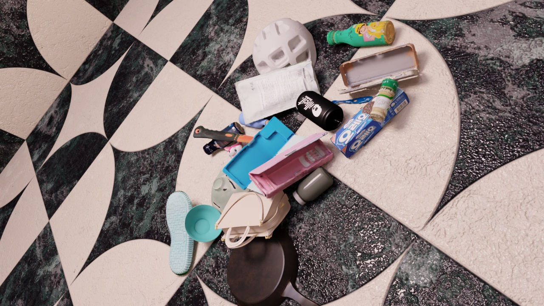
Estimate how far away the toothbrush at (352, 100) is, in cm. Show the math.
Edge pixels: (332, 102), (372, 97)
Physical size parallel to the image plane ≈ 12.0 cm
Apparent size = √((372 − 332)² + (102 − 97)²) = 40 px
Focal length ≈ 390 px
Distance = focal length × physical size / apparent size = 390 × 12.0 / 40 = 117.0 cm
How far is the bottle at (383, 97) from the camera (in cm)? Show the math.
Edge pixels: (392, 78), (374, 120)
Physical size parallel to the image plane ≈ 11.6 cm
Apparent size = √((392 − 374)² + (120 − 78)²) = 46 px
Distance = focal length × physical size / apparent size = 390 × 11.6 / 46 = 98.3 cm
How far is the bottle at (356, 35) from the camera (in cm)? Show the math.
Edge pixels: (326, 39), (395, 32)
Physical size parallel to the image plane ≈ 21.2 cm
Apparent size = √((395 − 326)² + (39 − 32)²) = 69 px
Distance = focal length × physical size / apparent size = 390 × 21.2 / 69 = 119.8 cm
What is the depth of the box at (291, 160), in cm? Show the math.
Edge pixels: (250, 180), (326, 132)
Physical size parallel to the image plane ≈ 24.3 cm
Apparent size = √((326 − 250)² + (180 − 132)²) = 90 px
Distance = focal length × physical size / apparent size = 390 × 24.3 / 90 = 105.3 cm
